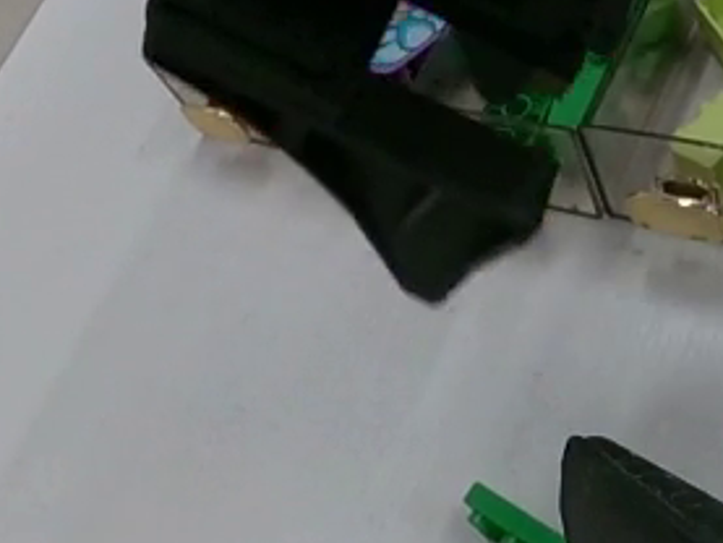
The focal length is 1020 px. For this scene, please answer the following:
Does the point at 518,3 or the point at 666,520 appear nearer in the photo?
the point at 666,520

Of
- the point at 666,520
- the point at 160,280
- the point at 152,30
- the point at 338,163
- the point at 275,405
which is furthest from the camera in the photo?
the point at 160,280

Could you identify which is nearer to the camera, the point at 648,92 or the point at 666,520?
the point at 666,520

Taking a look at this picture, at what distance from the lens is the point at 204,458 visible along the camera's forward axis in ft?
1.55

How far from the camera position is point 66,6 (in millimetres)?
696

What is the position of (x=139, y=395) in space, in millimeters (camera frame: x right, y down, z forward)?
(-112, 62, 505)

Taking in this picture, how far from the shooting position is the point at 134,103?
619 millimetres

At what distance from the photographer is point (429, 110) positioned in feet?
0.79

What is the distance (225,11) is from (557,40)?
7.5 cm

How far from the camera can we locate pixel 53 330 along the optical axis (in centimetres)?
55.1

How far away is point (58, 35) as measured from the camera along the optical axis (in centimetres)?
68.4

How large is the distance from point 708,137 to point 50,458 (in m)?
0.34

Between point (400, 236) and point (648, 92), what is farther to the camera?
point (648, 92)

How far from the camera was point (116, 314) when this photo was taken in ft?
1.77

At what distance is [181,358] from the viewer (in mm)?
507

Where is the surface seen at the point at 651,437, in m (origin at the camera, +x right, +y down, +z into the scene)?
(0.112, 0.065, 0.400)

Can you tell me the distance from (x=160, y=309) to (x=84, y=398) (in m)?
0.06

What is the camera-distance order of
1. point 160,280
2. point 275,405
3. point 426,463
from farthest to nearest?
point 160,280
point 275,405
point 426,463

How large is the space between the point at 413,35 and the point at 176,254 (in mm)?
166

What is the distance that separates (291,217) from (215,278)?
0.05 m

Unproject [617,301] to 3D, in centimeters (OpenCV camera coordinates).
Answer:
(10.6, 1.3, 43.6)

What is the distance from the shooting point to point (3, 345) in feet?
1.83

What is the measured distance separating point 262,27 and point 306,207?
297 millimetres
